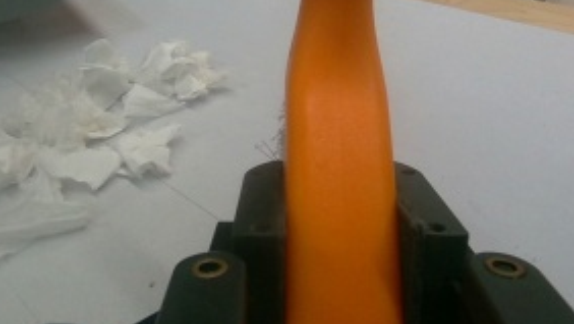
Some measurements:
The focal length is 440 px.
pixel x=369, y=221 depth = 8.3 centimetres
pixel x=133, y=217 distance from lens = 23.8 centimetres
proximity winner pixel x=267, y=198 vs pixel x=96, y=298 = pixel x=267, y=198
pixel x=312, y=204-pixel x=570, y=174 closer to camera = pixel x=312, y=204
